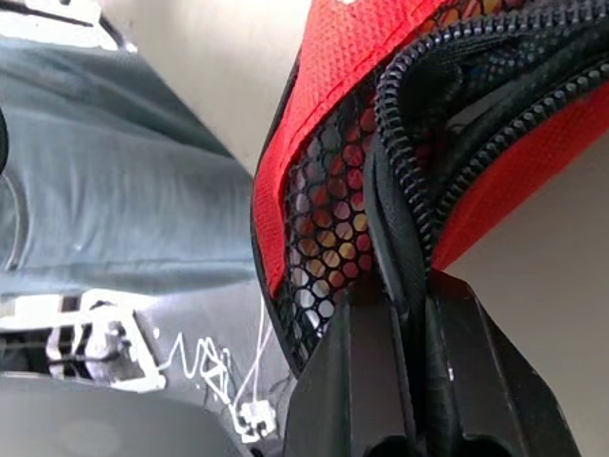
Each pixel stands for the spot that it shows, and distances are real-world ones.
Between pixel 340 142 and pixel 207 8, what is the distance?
0.195 meters

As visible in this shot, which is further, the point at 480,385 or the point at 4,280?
the point at 4,280

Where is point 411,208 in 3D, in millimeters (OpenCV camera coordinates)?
(16, -3, 81)

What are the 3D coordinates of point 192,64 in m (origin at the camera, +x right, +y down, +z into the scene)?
(-0.057, -0.083, 0.280)

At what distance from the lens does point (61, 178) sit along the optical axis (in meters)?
0.567

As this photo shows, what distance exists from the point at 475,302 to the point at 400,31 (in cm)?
4.6

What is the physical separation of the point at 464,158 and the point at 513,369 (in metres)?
0.034

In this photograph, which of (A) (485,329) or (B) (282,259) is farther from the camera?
(B) (282,259)

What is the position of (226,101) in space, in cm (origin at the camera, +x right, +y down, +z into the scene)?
(-3.6, -5.9, 25.6)

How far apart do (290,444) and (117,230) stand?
1.899 ft

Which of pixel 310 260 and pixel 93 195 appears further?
pixel 93 195

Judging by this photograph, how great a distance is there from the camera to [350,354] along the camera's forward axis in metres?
0.068

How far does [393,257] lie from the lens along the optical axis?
83 millimetres

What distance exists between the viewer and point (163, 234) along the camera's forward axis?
64.0 centimetres

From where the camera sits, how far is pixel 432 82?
3.40 inches

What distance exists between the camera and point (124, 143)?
0.633 m

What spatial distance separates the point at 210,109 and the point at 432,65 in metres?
0.201

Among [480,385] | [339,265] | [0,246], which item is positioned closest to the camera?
[480,385]

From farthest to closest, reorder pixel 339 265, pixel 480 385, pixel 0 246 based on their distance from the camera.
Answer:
pixel 0 246 → pixel 339 265 → pixel 480 385

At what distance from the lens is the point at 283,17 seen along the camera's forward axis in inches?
8.35

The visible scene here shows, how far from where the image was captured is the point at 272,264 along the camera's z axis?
108 millimetres

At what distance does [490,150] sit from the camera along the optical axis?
81 mm
